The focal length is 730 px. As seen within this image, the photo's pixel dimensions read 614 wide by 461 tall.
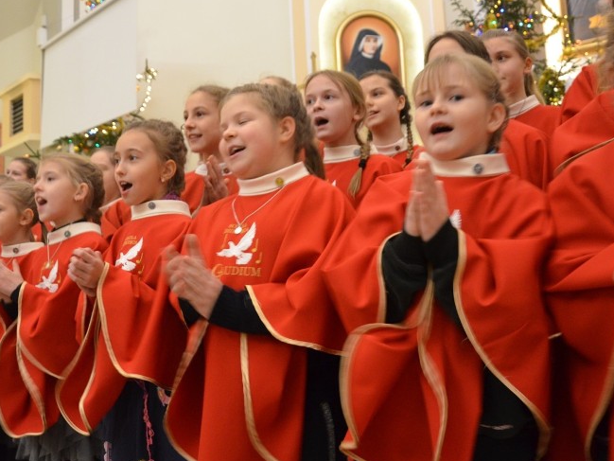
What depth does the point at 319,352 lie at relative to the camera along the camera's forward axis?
218cm

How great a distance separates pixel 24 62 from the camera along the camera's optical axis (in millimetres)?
13760

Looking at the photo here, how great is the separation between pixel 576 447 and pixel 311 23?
7986mm

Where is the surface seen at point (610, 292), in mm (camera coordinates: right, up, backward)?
(650, -132, -1581)

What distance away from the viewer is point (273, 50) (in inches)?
358

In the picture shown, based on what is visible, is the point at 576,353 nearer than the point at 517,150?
Yes

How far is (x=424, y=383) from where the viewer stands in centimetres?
176

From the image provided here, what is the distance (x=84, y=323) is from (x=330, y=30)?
7.18 meters

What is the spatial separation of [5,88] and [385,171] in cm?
1178

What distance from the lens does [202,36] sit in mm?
9023

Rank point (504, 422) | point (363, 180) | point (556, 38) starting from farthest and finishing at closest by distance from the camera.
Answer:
point (556, 38) > point (363, 180) > point (504, 422)

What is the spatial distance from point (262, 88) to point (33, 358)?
1.39 meters

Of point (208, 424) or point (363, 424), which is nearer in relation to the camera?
point (363, 424)

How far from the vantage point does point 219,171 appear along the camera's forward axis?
2.94m

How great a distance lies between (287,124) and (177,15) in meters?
7.08

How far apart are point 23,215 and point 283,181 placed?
1.84m

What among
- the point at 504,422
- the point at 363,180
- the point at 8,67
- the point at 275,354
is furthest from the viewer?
the point at 8,67

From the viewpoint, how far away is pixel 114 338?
2.46 meters

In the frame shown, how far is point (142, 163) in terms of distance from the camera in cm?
292

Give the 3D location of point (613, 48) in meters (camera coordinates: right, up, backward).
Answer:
(0.76, 0.45, -1.83)

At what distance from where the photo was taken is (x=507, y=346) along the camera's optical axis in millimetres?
1669

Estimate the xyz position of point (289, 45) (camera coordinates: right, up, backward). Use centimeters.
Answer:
(-23, 233, -912)

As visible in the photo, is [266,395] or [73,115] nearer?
[266,395]
